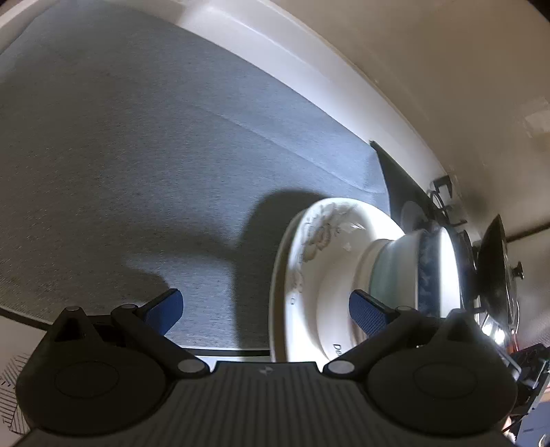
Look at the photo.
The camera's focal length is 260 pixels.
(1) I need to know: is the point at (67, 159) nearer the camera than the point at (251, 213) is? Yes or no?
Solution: Yes
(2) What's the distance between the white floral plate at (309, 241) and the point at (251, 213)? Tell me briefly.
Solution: Best guess: 5.6 cm.
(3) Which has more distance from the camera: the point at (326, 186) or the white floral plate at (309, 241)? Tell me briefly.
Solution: The point at (326, 186) is farther.
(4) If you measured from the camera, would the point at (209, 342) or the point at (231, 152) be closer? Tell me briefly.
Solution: Pretty sure it's the point at (209, 342).
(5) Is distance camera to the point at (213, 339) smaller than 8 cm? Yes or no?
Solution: No
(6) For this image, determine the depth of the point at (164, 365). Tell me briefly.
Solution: Maybe 6.1 cm.
